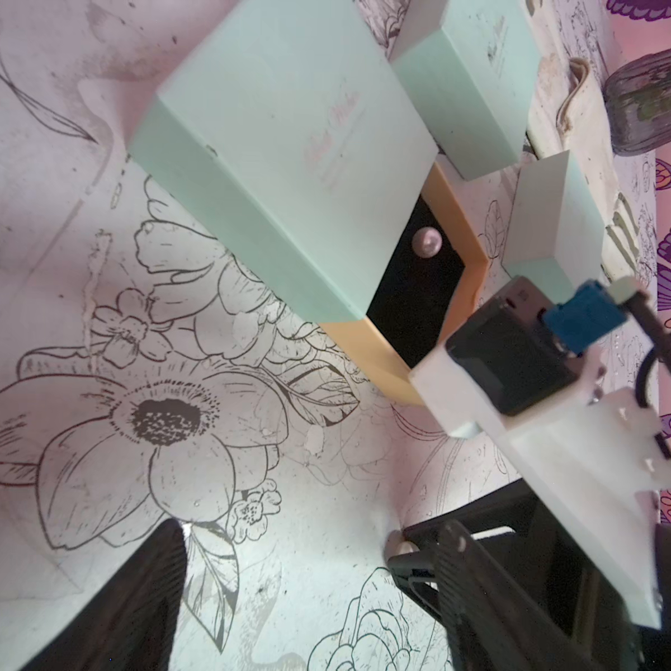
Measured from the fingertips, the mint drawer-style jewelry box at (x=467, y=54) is 226 mm away.
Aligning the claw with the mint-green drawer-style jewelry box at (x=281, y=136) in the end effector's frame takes 10 mm left and 85 mm up.
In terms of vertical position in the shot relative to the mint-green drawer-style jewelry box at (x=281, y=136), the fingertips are further down.
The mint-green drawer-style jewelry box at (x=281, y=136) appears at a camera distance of 121 mm.
